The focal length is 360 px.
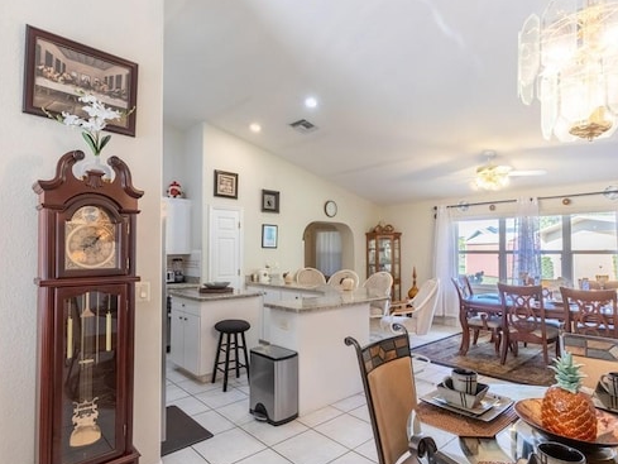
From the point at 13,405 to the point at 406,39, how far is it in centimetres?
357

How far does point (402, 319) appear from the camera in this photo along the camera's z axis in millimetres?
4936

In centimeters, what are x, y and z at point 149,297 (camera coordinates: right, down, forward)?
(-97, 40, 214)

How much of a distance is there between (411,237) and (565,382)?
6.37 m

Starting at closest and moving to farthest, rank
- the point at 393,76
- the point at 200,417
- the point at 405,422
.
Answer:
the point at 405,422
the point at 200,417
the point at 393,76

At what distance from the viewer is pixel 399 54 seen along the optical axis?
10.6 ft

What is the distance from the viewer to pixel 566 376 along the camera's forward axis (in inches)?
46.2

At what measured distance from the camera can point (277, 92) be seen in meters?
4.15

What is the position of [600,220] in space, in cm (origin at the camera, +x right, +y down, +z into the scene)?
(431, -16, 552)

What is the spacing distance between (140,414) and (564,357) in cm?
213

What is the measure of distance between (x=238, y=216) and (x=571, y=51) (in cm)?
428

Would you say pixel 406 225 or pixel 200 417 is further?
pixel 406 225

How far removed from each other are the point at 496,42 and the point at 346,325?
2.65 meters

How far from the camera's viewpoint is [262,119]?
4856mm

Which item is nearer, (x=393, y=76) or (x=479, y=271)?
(x=393, y=76)

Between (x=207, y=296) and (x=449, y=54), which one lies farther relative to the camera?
(x=207, y=296)

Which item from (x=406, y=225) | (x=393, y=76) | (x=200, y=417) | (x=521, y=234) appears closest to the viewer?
(x=200, y=417)

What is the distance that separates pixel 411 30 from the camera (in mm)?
2942

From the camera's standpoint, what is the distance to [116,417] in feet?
5.85

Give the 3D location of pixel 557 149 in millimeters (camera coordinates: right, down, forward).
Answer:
(3042, -995, 4579)

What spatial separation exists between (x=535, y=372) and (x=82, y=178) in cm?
470

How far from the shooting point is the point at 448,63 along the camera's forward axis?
3.24 meters

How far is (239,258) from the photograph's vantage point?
5453mm
